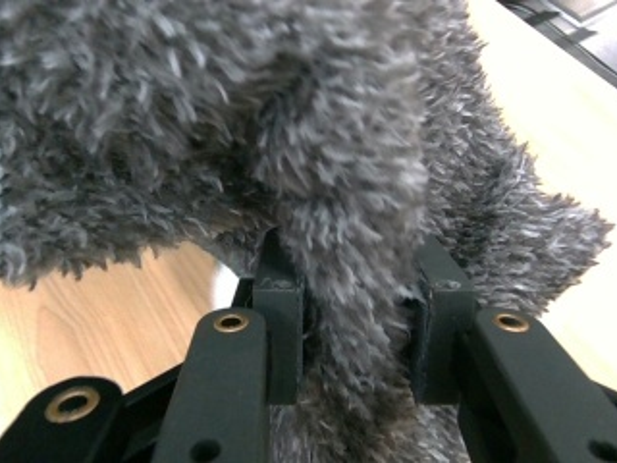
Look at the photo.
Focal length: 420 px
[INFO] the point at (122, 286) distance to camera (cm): 25.6
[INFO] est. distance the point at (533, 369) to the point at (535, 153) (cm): 31.1
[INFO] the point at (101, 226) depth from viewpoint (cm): 8.8
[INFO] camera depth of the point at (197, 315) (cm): 24.9
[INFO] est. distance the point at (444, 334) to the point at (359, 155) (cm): 3.6
